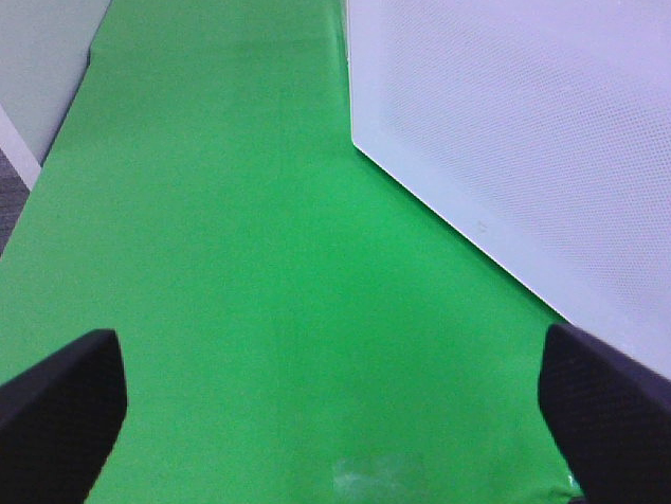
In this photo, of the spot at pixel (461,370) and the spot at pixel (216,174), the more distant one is the spot at pixel (216,174).
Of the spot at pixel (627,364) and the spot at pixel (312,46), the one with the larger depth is the spot at pixel (312,46).
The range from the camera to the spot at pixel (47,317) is 447 millimetres.
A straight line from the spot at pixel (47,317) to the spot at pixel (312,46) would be 487 millimetres long.
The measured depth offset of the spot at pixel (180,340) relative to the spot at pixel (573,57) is 132 millimetres.
